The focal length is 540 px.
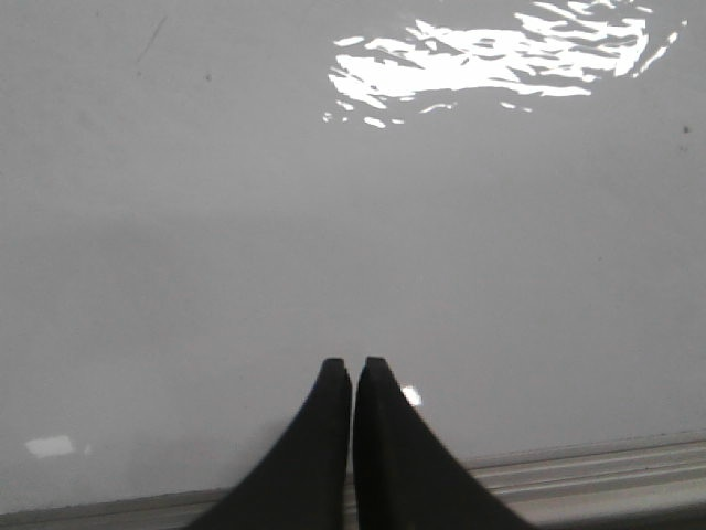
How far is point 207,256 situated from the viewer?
6.46 inches

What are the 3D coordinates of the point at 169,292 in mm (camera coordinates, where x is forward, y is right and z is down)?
(163, -55, 15)

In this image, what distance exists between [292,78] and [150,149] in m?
0.049

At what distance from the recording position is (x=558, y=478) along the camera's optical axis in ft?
0.489

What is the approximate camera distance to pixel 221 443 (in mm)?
156

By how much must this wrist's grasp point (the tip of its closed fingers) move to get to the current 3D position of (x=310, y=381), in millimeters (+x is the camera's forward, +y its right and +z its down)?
(43, -12, 7)

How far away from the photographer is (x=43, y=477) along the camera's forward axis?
15.4 cm

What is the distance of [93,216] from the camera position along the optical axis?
16.5 centimetres

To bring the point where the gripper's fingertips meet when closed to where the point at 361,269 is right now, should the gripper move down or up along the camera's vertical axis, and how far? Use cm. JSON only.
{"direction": "up", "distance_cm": 2.5}

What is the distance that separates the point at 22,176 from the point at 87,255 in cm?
3.2

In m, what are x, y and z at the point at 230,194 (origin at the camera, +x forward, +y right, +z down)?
(0.166, -0.038, -0.015)

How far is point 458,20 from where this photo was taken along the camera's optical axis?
174 mm

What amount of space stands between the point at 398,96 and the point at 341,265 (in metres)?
0.056

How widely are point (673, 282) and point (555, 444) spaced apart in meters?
0.059

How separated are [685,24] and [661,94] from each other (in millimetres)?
25

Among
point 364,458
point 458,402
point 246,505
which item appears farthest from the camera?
point 458,402

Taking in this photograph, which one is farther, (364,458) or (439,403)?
(439,403)

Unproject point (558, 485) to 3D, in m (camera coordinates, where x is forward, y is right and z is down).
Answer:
(0.148, 0.055, 0.065)

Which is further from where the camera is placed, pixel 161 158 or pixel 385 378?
pixel 161 158

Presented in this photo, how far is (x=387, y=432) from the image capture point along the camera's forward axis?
84 millimetres

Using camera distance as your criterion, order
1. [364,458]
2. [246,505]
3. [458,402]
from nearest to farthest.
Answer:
[246,505], [364,458], [458,402]

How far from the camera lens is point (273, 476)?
0.071m

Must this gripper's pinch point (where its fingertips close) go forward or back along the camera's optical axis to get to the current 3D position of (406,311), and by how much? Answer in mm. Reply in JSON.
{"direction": "forward", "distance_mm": 45}

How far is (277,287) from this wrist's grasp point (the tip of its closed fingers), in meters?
0.055

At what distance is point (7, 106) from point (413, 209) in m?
0.130

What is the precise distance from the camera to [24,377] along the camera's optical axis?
0.519 ft

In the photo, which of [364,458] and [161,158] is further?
[161,158]
